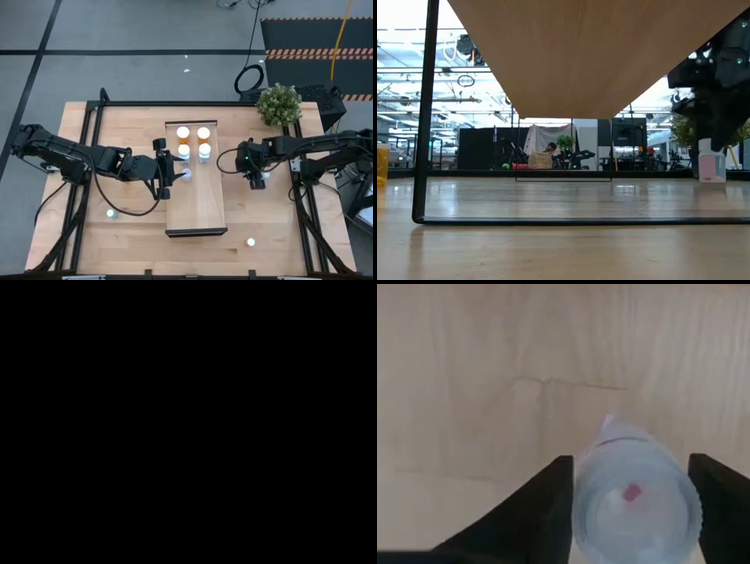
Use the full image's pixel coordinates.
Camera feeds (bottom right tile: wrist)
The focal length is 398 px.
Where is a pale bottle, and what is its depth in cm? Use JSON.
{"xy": [635, 513], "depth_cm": 9.3}
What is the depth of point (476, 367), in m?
0.159
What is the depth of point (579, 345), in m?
0.157
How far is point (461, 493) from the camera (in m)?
0.159
